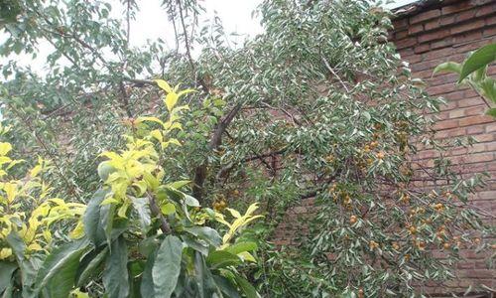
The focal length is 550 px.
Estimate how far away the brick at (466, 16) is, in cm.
485.5
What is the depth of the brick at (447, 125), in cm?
488.7
